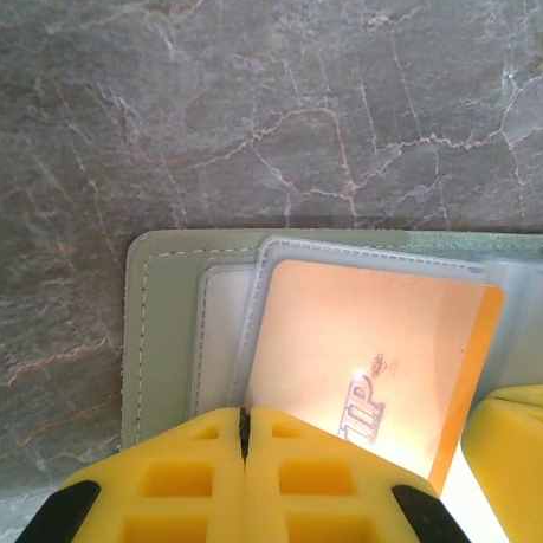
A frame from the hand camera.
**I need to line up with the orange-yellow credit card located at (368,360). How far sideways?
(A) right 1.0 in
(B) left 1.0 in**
A

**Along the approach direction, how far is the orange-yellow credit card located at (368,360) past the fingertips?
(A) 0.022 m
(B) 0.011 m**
B

